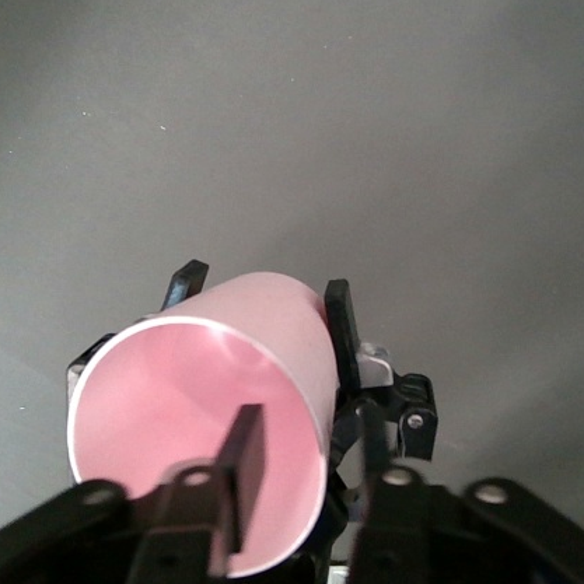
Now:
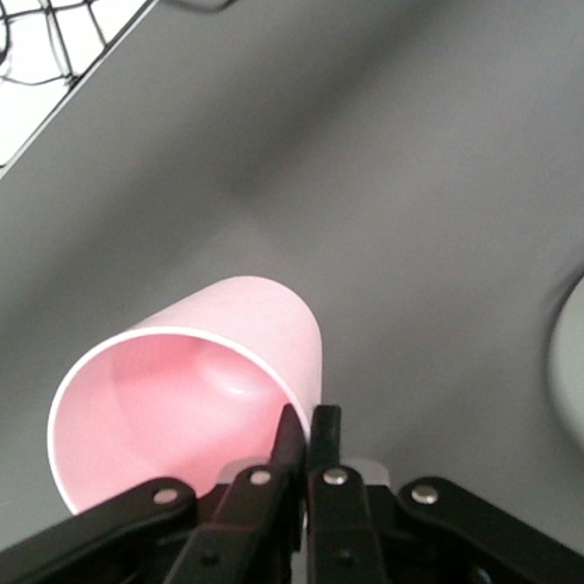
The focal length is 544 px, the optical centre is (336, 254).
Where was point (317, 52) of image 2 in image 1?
out of view
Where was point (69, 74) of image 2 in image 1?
out of view
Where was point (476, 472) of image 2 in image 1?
out of view
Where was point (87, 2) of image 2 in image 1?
out of view
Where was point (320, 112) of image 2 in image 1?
out of view
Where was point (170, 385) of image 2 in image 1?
moved
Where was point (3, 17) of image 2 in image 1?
out of view
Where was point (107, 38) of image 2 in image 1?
out of view
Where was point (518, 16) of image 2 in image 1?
out of view
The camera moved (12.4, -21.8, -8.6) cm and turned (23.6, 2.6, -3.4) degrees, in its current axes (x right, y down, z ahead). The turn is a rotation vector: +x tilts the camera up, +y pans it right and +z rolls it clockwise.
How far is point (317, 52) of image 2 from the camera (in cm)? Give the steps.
Same point in image 1: out of view, so can't triangulate
Depth by eye ≈ 51.3 cm
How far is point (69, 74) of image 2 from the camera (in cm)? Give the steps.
Same point in image 1: out of view, so can't triangulate
Depth by eye ≈ 53.1 cm
